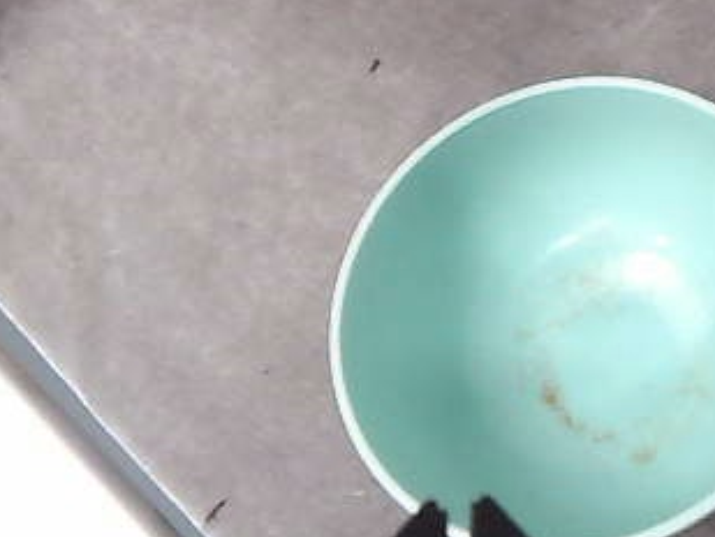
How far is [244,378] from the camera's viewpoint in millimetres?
340

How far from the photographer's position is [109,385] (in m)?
0.363

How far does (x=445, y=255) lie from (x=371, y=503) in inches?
3.02

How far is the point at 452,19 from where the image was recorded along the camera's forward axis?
356 millimetres

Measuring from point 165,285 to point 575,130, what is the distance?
159 mm

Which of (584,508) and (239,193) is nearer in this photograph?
(584,508)

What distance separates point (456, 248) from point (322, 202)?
0.071m

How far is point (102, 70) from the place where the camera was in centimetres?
42.0

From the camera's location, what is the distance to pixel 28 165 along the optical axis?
418mm

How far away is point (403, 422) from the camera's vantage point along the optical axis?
0.275 metres

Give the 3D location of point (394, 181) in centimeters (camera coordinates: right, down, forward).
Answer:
(1.0, -2.3, 28.2)

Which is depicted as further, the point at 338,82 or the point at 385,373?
the point at 338,82

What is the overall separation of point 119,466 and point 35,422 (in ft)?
0.126

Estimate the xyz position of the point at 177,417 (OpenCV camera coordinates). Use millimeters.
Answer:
(-58, 49, 346)

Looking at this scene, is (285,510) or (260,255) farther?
(260,255)

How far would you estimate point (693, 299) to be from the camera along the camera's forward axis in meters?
0.285

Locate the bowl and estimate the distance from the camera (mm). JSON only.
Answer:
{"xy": [579, 311], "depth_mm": 297}

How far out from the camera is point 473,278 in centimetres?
30.0
